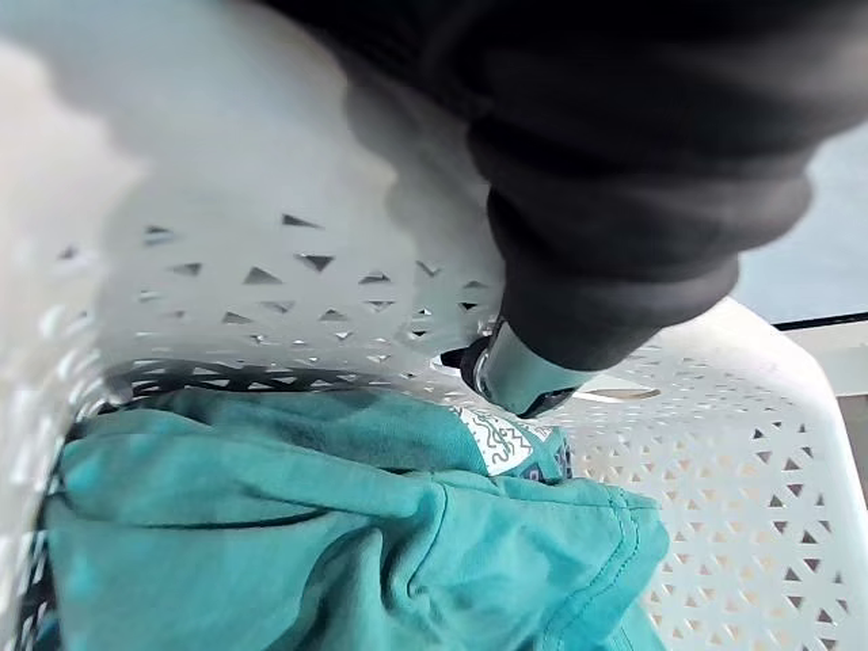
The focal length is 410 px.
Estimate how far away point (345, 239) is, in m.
0.089
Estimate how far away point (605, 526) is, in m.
0.192
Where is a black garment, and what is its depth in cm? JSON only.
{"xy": [646, 134], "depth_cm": 4.8}
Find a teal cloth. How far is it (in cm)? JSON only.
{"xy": [335, 521], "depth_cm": 12.5}
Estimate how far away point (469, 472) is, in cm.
16.0
